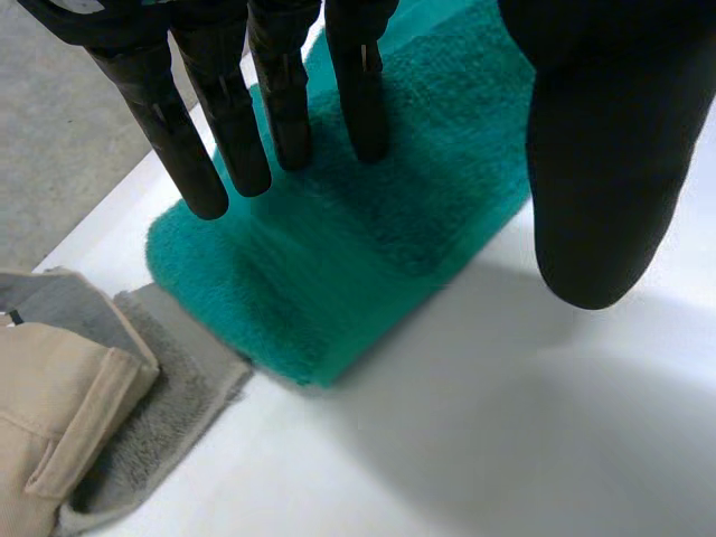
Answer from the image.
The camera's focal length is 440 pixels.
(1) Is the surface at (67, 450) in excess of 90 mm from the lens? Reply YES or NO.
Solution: YES.
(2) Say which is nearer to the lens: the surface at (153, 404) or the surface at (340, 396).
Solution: surface at (340, 396)
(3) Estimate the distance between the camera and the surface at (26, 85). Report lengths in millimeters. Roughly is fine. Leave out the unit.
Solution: 511
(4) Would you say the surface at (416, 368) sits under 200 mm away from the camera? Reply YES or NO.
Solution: YES.
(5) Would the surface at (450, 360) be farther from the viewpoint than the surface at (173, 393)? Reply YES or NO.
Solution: NO.
